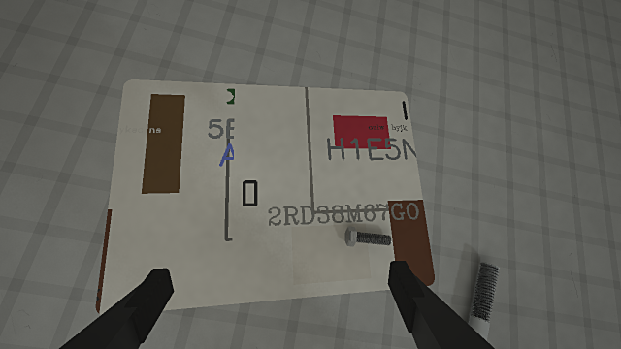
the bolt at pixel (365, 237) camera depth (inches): 9.6
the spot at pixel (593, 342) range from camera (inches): 10.6
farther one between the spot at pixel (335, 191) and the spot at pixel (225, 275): spot at pixel (335, 191)
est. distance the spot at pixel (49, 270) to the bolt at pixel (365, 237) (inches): 10.1
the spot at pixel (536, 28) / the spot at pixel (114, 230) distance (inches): 21.8
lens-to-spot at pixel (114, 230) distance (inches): 8.7
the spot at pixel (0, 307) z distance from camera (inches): 7.8
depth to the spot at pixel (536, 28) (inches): 14.4
